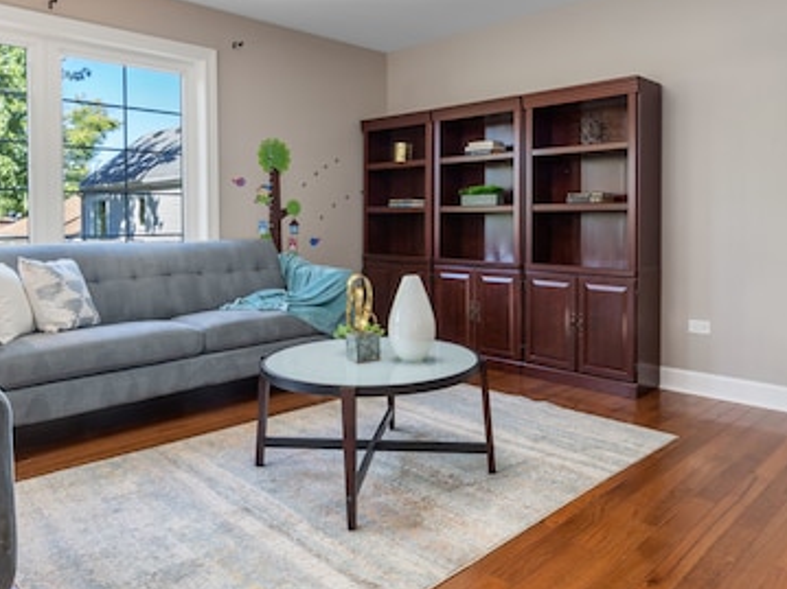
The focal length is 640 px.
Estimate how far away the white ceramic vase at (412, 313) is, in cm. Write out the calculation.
Edge pixels: (412, 274), (412, 362)
Real span ~ 36.1 cm
Span in the image = 362 - 274 = 88 px
Depth = focal length * real span / span in the image = 640 * 36.1 / 88 = 262.5 cm
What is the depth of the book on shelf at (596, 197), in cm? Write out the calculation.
Edge pixels: (566, 197), (626, 197)
Real span ~ 39.0 cm
Span in the image = 626 - 566 = 60 px
Depth = focal length * real span / span in the image = 640 * 39.0 / 60 = 416.0 cm
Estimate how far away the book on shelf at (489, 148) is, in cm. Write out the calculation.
Edge pixels: (464, 148), (509, 146)
Real span ~ 33.4 cm
Span in the image = sqrt((509 - 464)**2 + (148 - 146)**2) = 45 px
Depth = focal length * real span / span in the image = 640 * 33.4 / 45 = 475.0 cm
